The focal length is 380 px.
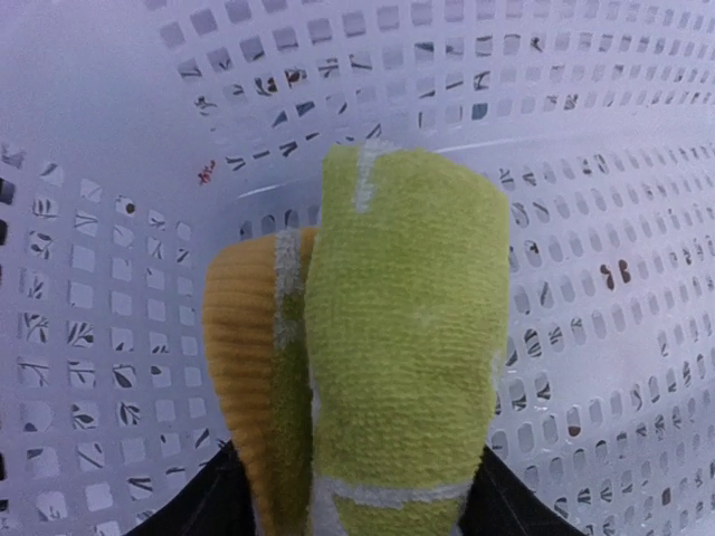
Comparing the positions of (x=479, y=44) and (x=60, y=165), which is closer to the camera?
(x=60, y=165)

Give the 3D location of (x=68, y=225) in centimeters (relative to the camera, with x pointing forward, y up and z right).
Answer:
(9.0, 1.1, -8.4)

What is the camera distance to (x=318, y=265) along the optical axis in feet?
0.26

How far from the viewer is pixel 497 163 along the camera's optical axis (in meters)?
0.14

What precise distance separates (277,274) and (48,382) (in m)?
0.07

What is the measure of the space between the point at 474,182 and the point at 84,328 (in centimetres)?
11.2

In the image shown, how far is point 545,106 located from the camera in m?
0.14

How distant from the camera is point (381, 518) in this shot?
6.4 cm

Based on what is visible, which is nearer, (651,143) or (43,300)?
(43,300)

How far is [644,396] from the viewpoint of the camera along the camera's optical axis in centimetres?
11.2

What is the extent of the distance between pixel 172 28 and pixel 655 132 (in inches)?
8.20

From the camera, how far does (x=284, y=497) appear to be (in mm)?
74

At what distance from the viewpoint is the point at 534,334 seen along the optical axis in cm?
12.4

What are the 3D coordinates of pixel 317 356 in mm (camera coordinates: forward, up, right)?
(74, -19, -7)

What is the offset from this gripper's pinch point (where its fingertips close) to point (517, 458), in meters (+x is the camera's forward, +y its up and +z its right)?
(0.019, -0.016, 0.057)

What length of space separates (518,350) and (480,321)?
6.2 cm

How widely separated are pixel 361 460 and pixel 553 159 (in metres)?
0.14

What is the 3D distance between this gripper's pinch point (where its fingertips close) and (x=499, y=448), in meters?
0.06

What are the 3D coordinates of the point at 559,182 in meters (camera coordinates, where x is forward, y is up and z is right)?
(0.139, 0.033, 0.084)

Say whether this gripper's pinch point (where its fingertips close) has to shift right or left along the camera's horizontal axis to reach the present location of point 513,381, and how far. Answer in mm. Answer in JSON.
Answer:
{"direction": "right", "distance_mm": 55}

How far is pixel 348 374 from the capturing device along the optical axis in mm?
70

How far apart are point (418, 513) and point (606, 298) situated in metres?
0.11

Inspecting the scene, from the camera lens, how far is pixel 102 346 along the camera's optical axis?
9.5 centimetres

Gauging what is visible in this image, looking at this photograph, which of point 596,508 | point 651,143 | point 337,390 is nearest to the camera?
point 337,390

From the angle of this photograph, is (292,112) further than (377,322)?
Yes

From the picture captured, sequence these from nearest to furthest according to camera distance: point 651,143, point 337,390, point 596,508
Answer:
point 337,390
point 596,508
point 651,143

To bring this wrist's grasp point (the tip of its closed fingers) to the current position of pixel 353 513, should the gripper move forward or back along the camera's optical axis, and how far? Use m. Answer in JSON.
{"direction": "back", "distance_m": 0.029}
